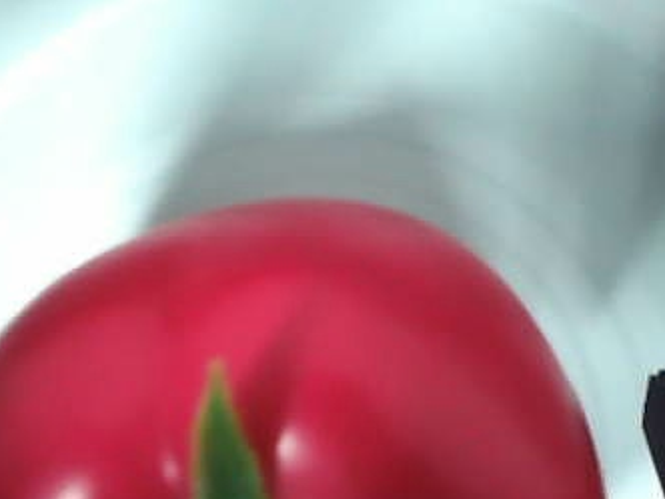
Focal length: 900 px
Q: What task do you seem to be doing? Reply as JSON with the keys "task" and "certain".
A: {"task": "reaching for or handling a tomato", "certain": false}
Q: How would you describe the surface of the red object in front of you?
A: It is smooth and glossy, with a few bright highlights.
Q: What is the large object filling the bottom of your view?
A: It looks like a ripe red tomato.
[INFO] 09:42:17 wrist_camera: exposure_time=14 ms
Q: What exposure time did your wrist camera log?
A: The logged exposure time was 14 ms.
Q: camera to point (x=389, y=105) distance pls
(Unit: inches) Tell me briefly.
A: Approximately 5.3 inches.
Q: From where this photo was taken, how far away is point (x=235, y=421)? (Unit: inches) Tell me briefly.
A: I'd estimate 3.0 inches.
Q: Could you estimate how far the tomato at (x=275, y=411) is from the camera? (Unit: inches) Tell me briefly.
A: The tomato at (x=275, y=411) sits about 3.1 inches away.
